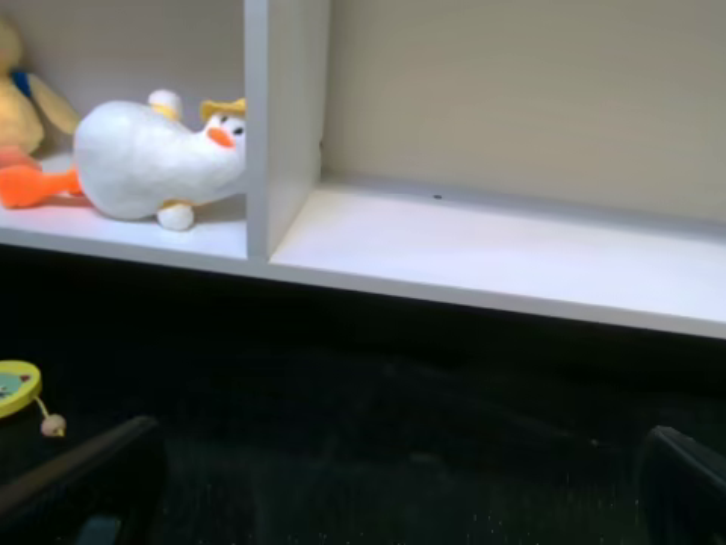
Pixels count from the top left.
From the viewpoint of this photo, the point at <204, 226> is 34.6 centimetres away.
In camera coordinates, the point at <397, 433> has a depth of 31.3 centimetres.
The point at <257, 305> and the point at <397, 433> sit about 17.7 centimetres from each other.
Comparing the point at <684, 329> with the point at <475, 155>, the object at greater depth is the point at <475, 155>.
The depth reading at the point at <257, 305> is 42.9 centimetres.
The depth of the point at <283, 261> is 31.5 centimetres.
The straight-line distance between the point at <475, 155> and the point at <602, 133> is 11.9 centimetres.
